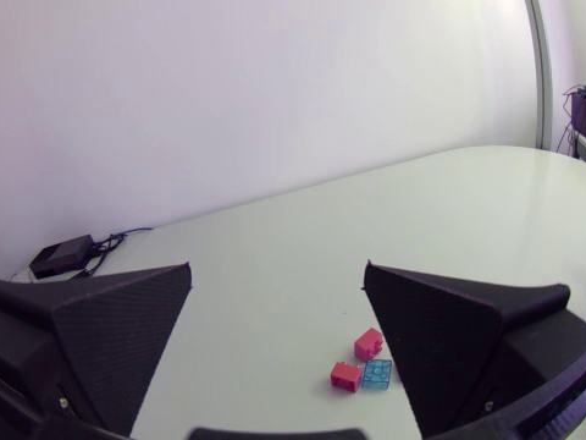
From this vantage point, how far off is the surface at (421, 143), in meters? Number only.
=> 0.850
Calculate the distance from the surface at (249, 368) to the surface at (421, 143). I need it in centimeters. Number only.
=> 84.9
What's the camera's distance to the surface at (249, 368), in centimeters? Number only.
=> 33.2
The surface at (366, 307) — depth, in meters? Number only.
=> 0.391
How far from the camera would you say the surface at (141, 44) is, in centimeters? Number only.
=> 53.3
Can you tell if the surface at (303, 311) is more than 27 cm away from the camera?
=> Yes.
